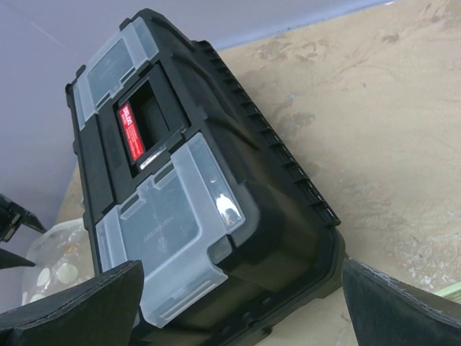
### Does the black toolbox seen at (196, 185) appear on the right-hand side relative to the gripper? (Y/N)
N

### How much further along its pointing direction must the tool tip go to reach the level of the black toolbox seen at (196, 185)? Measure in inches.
4.6 inches.

